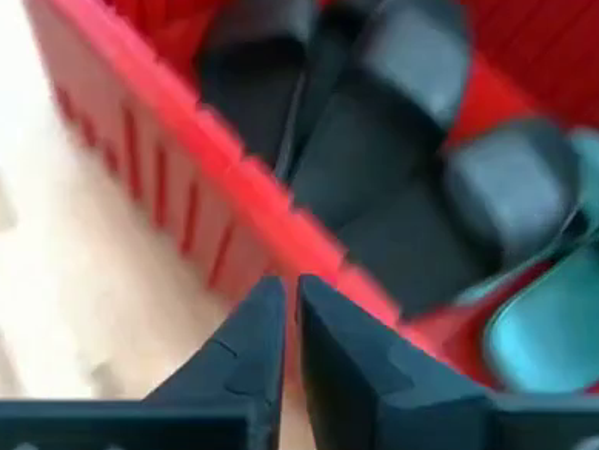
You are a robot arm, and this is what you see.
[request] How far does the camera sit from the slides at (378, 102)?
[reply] 39.4 centimeters
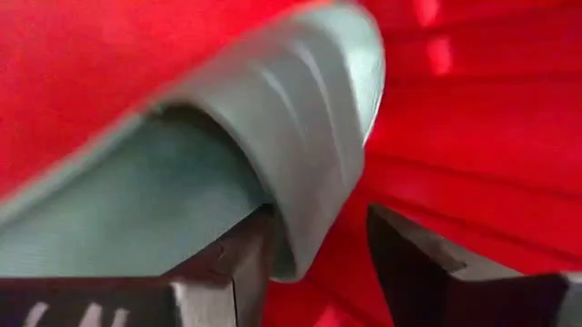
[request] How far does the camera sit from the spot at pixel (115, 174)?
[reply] 10.8 centimeters
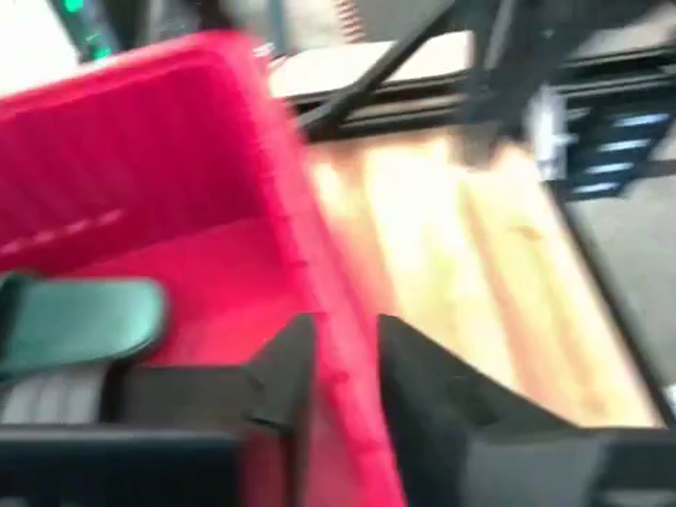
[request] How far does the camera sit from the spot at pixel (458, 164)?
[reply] 52.2 centimeters
